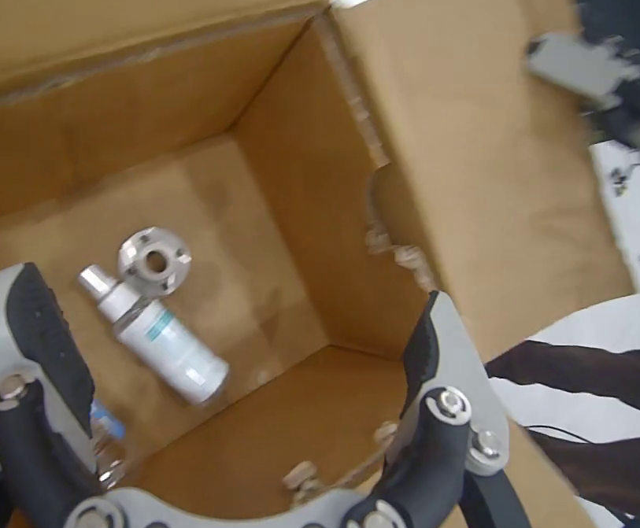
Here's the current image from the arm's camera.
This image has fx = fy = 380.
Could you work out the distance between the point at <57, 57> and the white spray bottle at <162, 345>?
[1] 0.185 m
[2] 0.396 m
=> [1] 0.185 m
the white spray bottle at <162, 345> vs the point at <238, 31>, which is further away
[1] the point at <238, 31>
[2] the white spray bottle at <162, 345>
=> [2] the white spray bottle at <162, 345>
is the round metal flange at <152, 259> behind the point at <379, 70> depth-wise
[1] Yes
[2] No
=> [1] Yes
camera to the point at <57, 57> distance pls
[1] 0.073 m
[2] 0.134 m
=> [2] 0.134 m
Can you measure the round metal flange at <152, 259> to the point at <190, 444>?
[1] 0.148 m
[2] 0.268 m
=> [1] 0.148 m
